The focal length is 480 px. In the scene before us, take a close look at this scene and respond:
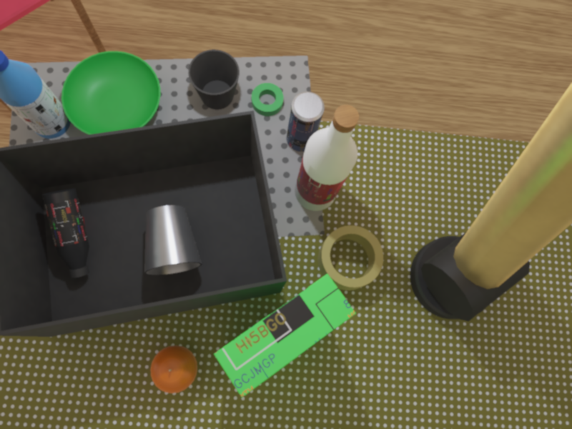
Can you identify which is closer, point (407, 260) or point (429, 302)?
point (429, 302)

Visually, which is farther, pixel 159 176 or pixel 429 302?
pixel 159 176

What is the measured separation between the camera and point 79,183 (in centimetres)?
84.3

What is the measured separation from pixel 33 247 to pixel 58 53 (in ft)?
4.589

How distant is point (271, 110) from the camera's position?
88.6cm

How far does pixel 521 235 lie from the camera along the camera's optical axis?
1.738ft

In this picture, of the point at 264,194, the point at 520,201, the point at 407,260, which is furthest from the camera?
the point at 407,260

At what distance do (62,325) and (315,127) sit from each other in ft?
1.588

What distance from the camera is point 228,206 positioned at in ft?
2.791

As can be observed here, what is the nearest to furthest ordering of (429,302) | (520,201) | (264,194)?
(520,201) → (264,194) → (429,302)

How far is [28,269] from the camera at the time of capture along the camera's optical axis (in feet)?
2.382

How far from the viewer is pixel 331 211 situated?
865mm

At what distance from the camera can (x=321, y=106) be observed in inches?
30.24

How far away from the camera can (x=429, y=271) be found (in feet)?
2.455

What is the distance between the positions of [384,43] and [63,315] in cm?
167.9

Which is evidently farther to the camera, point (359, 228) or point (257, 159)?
point (359, 228)

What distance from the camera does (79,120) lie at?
853 mm

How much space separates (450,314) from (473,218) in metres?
0.194

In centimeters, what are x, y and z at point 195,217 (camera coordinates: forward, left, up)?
(84.2, 15.9, -0.4)

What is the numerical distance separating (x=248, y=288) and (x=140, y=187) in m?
0.321

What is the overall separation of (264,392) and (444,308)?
1.076ft

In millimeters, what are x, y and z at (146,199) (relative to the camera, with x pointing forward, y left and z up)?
(844, 246, 27)

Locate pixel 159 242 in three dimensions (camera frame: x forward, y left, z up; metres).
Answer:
(0.742, 0.196, -0.043)
